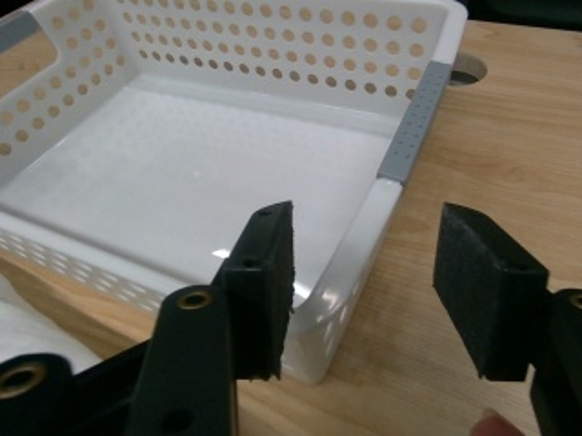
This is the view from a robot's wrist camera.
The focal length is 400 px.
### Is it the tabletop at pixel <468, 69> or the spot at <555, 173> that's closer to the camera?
spot at <555, 173>

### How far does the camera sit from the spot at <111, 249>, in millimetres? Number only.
247

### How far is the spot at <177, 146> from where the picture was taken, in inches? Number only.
11.8

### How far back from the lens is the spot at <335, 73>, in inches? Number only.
10.8

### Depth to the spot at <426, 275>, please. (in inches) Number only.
7.8

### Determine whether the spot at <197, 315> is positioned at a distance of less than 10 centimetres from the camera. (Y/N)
Y.

